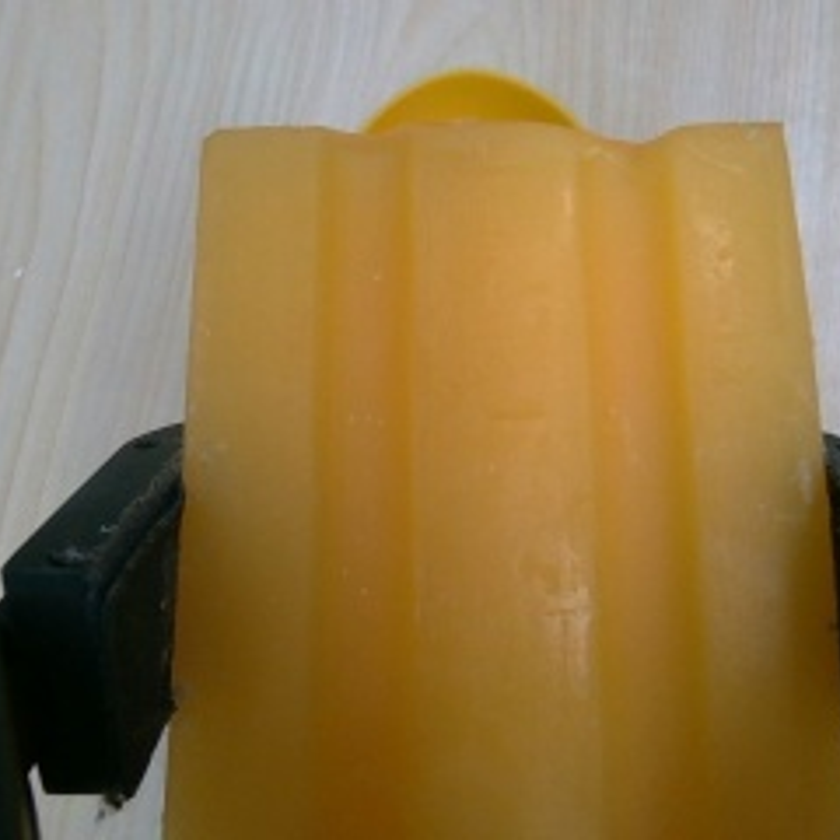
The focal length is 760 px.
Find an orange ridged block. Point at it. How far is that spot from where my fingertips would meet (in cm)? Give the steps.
Where the fingertips would meet: at (485, 470), depth ≈ 11.4 cm
Orange ridged block: at (509, 607), depth ≈ 7.4 cm
Ahead = object depth − fingertip depth = 7.4 − 11.4 = -4.0 cm
Right of the fingertips ≈ -0.1 cm
Down from the fingertips ≈ 1.1 cm
Total distance = √(ahead² + right² + down²) = √((-4.0)² + (-0.1)² + 1.1²) = 4.1 cm
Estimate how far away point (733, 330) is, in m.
0.080
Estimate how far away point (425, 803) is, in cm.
7.3
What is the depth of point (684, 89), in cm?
21.6
